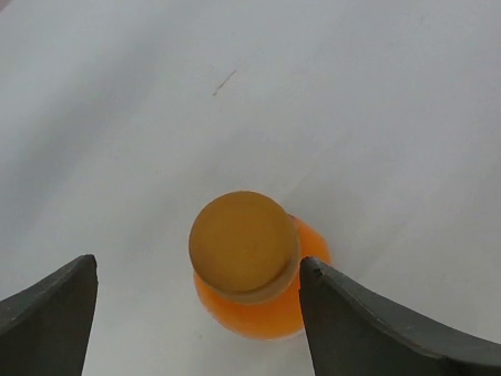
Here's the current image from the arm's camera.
**Question:** Could you tell me how far to the left or right the orange cap @ (242, 244) is from the fingers in inches?
**Answer:** right: 0.6

**Question:** gripper pushed 1 in where it points... still short of the orange cap @ (242, 244)? (Y/N)
**Answer:** N

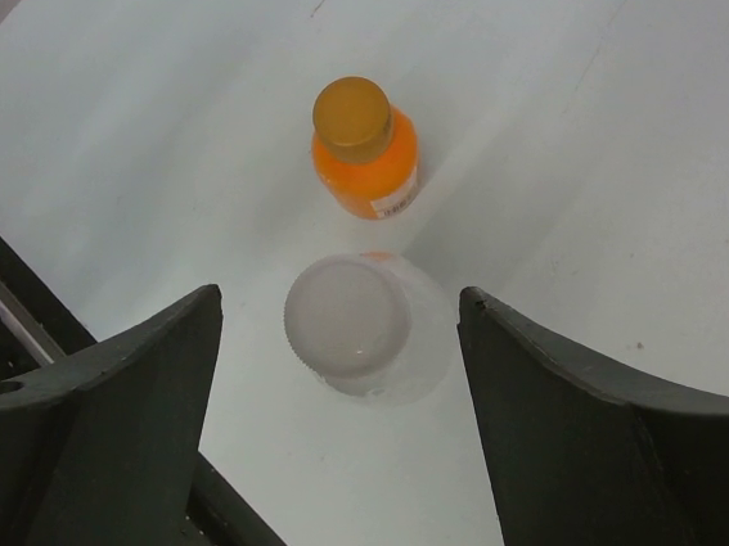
**Question:** Could you tell me how far to the left or right the capped orange bottle @ (369, 174) is from the fingers in inches?
**Answer:** right: 0.6

**Question:** gripper pushed 2 in where it points... still short of the capped orange bottle @ (369, 174)? (Y/N)
**Answer:** Y

